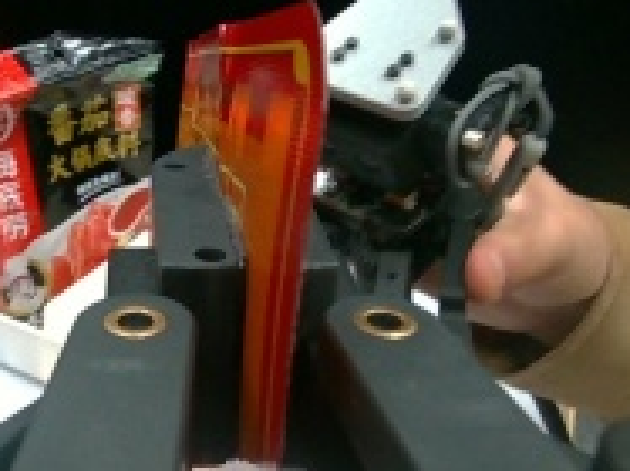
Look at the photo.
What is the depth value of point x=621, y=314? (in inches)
About 13.0 in
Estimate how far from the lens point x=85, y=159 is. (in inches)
About 17.9 in
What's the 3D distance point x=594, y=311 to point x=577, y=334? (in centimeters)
About 1.2 cm
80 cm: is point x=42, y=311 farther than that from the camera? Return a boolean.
False
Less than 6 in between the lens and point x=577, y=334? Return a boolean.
False
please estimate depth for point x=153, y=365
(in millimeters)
About 70 mm
